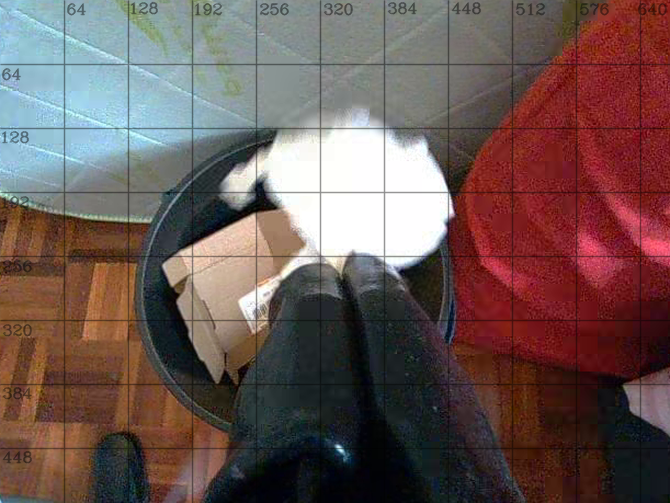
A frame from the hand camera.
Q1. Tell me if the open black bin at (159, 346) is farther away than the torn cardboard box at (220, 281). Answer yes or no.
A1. No

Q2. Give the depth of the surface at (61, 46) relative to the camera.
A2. 35.4 cm

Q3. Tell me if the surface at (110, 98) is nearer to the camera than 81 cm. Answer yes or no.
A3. Yes

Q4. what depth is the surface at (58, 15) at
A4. 32.4 cm

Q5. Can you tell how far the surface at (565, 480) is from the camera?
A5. 65.4 cm

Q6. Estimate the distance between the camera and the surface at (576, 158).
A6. 27.6 cm

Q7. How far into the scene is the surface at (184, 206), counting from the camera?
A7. 45.8 cm

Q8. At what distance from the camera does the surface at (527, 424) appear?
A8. 67.6 cm

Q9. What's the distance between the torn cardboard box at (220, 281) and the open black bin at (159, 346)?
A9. 10.1 cm

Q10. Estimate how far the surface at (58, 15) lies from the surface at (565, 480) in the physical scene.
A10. 81.4 cm

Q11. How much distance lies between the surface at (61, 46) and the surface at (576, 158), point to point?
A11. 39.5 cm

